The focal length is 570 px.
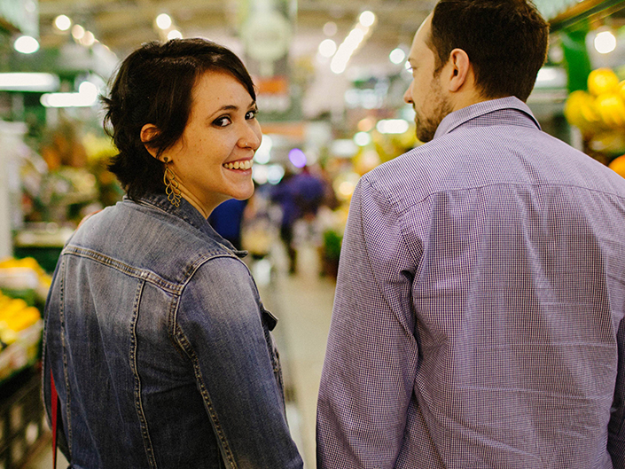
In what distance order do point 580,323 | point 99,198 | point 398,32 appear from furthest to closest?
point 398,32
point 99,198
point 580,323

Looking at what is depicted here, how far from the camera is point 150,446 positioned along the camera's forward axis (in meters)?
1.11

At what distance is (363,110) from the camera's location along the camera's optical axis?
16.8m

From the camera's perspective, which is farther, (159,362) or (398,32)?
(398,32)

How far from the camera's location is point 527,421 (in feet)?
3.89

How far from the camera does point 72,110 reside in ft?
23.5

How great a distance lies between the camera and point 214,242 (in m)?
1.18

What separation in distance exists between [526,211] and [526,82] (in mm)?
353

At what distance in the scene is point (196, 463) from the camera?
1131mm

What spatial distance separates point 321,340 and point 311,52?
617 inches

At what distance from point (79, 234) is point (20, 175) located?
13.7 ft

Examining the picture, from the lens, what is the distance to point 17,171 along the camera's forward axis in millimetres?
4606

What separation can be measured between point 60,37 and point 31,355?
40.1 ft

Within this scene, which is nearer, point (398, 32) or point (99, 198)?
point (99, 198)

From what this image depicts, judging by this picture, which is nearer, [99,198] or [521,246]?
[521,246]

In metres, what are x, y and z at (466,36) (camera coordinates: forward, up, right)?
(1.31, 0.44, 0.34)

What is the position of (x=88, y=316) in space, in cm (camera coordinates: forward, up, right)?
(118, -18, -48)

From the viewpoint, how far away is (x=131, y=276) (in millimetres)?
1098

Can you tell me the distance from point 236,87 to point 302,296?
25.7ft

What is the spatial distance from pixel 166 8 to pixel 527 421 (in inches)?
644

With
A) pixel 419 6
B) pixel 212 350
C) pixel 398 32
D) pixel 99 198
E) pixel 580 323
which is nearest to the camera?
pixel 212 350

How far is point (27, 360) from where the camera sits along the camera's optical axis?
3.53m

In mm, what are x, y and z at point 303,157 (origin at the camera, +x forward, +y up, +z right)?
(20142, 2727, -363)
